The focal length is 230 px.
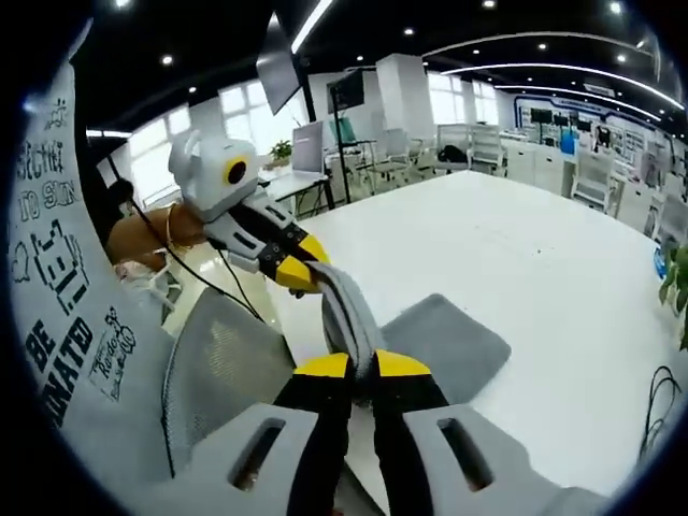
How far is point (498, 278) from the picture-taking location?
40.7cm

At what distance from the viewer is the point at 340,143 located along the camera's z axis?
6.341 feet

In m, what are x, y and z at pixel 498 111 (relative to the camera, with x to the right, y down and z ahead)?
(4.544, -4.461, 5.216)

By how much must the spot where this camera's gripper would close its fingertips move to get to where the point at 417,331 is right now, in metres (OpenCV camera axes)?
(0.089, 0.077, 0.219)

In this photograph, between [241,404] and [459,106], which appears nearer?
[241,404]

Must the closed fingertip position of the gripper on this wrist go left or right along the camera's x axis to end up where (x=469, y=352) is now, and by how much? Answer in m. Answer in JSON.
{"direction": "right", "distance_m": 0.160}

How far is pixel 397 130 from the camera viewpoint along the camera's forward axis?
3.361m

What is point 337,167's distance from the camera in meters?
2.407

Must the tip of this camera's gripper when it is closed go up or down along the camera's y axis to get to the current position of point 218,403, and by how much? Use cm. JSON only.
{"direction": "down", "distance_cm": 12.4}

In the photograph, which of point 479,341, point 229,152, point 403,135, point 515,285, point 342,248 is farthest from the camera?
point 403,135

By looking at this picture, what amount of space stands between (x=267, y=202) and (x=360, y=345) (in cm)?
18.4

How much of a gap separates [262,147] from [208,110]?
5.212 ft

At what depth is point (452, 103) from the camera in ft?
15.760

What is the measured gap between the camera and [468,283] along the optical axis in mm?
418

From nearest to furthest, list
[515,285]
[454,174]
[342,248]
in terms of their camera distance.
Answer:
[515,285], [342,248], [454,174]

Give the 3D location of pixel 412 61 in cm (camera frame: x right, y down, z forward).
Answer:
(118.5, -399.2, 347.5)

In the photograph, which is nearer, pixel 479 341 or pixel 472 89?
pixel 479 341

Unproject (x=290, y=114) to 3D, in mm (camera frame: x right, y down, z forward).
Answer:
(-1443, -3008, 4243)

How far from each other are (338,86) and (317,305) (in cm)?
208.3

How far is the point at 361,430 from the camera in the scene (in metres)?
0.222

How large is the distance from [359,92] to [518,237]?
1760 millimetres

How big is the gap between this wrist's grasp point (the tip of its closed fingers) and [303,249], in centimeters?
12.5

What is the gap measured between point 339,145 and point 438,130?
5.583ft

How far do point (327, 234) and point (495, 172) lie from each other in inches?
112.18

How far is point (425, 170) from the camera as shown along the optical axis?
4.116 m

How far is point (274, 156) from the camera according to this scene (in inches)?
119.70
